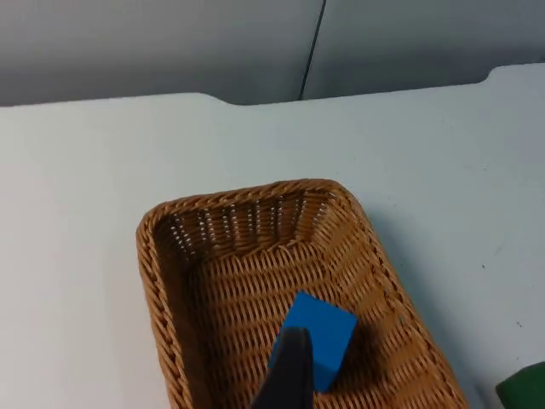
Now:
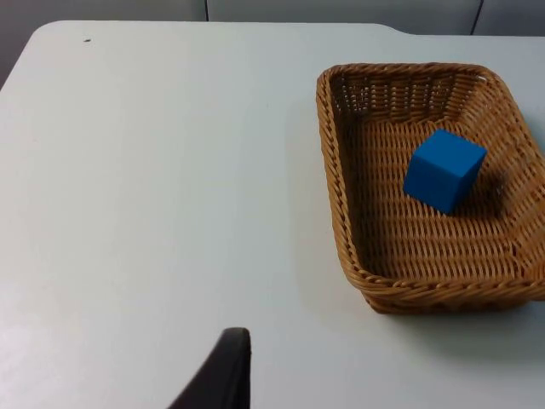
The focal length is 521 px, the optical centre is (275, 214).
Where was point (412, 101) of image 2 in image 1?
[258, 227]
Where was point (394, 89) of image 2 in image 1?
[235, 219]
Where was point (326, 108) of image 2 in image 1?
[155, 285]
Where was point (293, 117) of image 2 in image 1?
[112, 263]
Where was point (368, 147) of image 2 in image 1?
[215, 301]
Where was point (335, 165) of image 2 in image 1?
[180, 389]
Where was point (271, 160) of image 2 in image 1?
[90, 346]
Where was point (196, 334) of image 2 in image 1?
out of view
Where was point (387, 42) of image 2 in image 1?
[213, 124]
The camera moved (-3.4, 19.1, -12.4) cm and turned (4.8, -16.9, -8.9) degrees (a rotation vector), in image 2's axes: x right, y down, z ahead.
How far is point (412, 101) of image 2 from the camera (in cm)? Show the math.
Same point in image 1: (258, 227)
Lens distortion: small
Corrected for the turn = (258, 227) rotated by (-4.8, 16.9, 8.9) degrees = (409, 282)
Shift in y = 282 − 101 = 181 px
Pixels from centre = 282 − 214 = 68 px
Depth = (focal length × move down − pixels from centre × move ahead) / shift = (521 × 19.1 − 68 × (-12.4)) / 181 = (9951.1 − (-843.2)) / 181 = 10794.3 / 181 = 59.6 cm
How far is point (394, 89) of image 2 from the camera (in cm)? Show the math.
Same point in image 1: (235, 219)
Lens distortion: small
Corrected for the turn = (235, 219) rotated by (-4.8, 16.9, 8.9) degrees = (386, 269)
Shift in y = 269 − 89 = 180 px
Pixels from centre = 269 − 214 = 55 px
Depth = (focal length × move down − pixels from centre × move ahead) / shift = (521 × 19.1 − 55 × (-12.4)) / 180 = (9951.1 − (-682)) / 180 = 10633.1 / 180 = 59.1 cm
